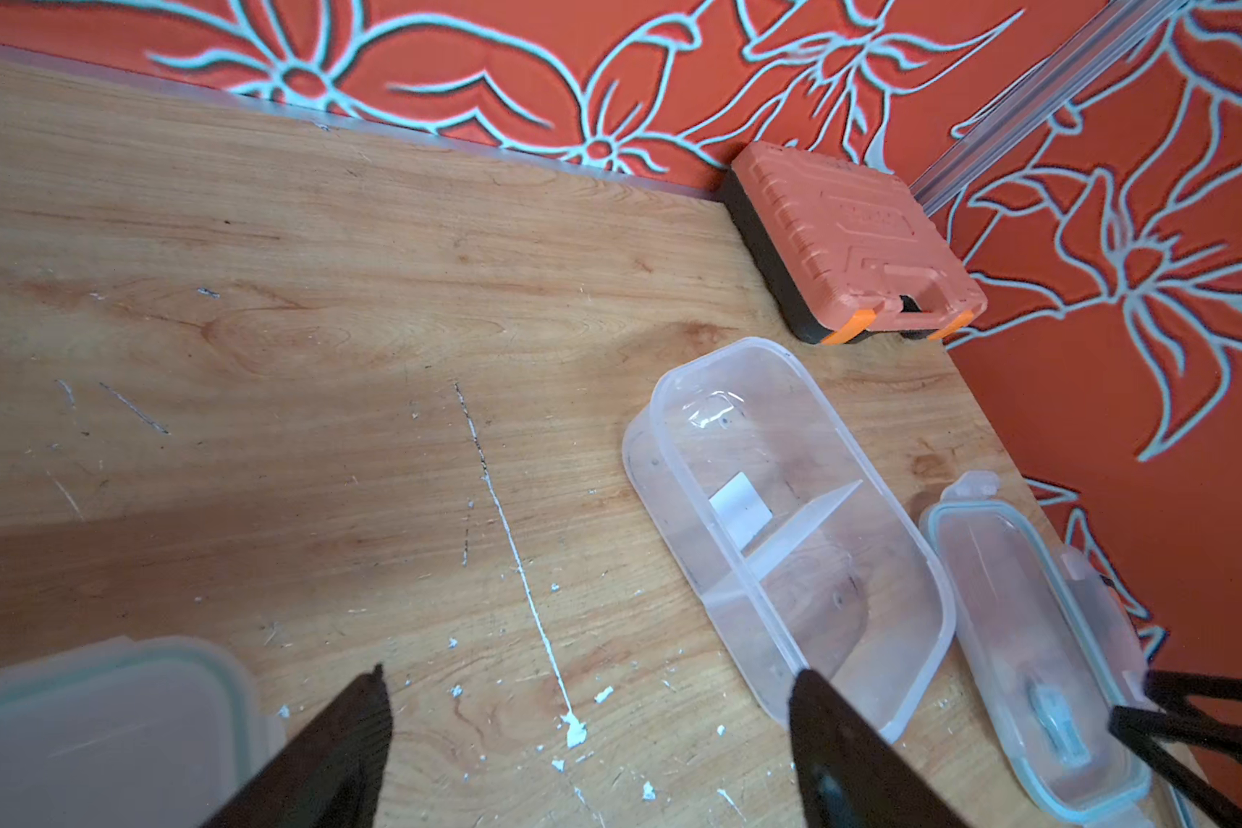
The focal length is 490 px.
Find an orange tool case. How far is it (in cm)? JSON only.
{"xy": [858, 263], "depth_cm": 42.9}
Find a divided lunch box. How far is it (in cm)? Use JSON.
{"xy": [742, 478], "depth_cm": 33.8}
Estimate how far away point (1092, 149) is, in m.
0.49
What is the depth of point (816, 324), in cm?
41.4
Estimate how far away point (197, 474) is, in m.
0.21
